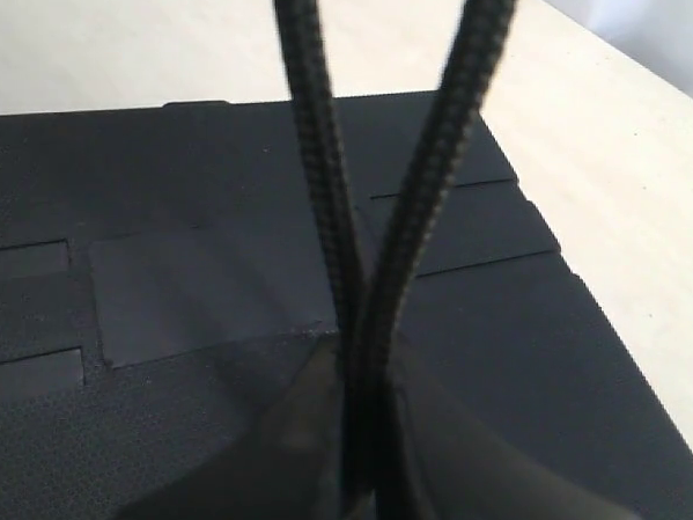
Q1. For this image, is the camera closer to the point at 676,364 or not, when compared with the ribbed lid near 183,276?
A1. No.

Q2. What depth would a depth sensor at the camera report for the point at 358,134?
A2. 23.6 cm.

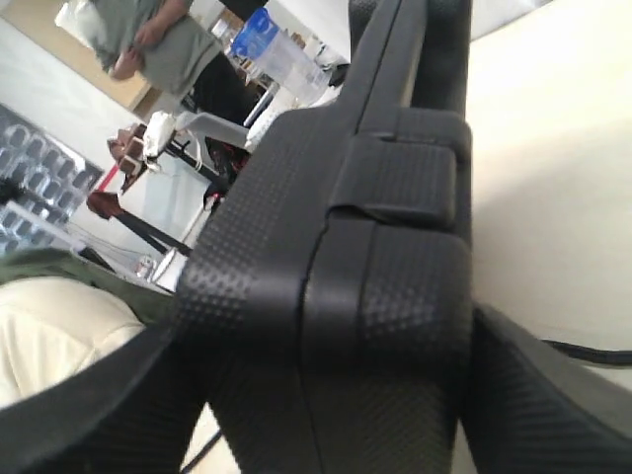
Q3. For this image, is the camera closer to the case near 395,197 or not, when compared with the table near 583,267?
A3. Yes.

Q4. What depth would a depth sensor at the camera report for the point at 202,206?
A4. 355.1 cm.

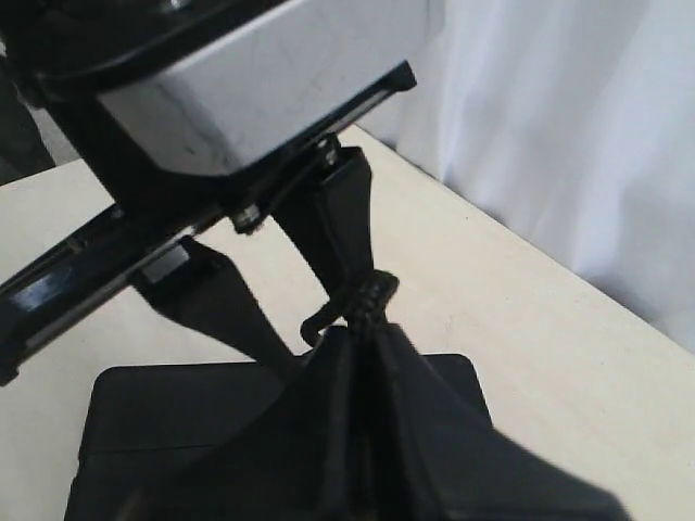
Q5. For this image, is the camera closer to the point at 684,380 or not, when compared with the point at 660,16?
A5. No.

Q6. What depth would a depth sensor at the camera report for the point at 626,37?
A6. 41.6 cm.

